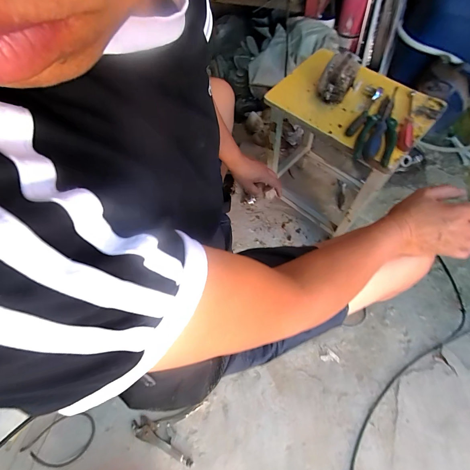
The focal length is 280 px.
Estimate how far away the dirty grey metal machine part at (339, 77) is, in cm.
60.3
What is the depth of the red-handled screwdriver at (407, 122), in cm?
59.9
